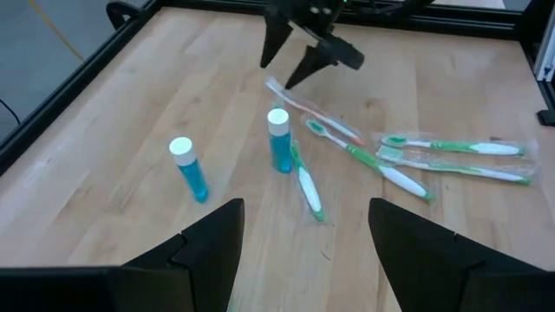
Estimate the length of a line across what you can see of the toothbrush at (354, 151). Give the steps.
Actual size ≈ 19.1 cm
Edge pixels: (305, 121), (432, 199)
Size in the image = √((432 − 305)² + (199 − 121)²) = 149 px
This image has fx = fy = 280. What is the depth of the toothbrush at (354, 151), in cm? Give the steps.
Distance from the camera = focal length × actual size ÷ size in the image = 280 × 19.1 ÷ 149 = 35.9 cm
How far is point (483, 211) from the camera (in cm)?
32.0
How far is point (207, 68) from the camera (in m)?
0.48
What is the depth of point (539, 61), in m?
0.45
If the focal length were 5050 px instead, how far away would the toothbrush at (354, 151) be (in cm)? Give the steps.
Distance from the camera = focal length × actual size ÷ size in the image = 5050 × 19.1 ÷ 149 = 647.3 cm
